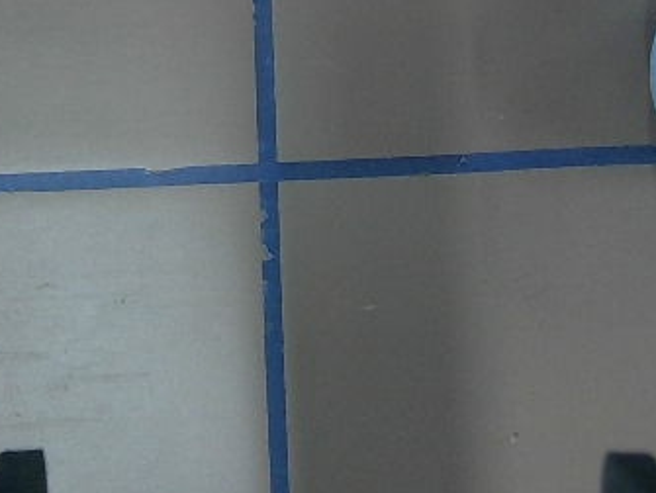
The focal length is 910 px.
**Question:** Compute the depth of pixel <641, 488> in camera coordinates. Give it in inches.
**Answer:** 5.6 in

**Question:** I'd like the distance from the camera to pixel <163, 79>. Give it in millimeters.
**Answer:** 463 mm

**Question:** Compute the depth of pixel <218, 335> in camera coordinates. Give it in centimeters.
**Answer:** 48.8 cm

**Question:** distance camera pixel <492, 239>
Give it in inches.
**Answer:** 19.5 in

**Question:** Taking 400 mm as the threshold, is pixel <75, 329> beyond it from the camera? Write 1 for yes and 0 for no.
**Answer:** 1

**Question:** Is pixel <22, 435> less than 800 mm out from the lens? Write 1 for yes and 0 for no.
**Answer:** 1

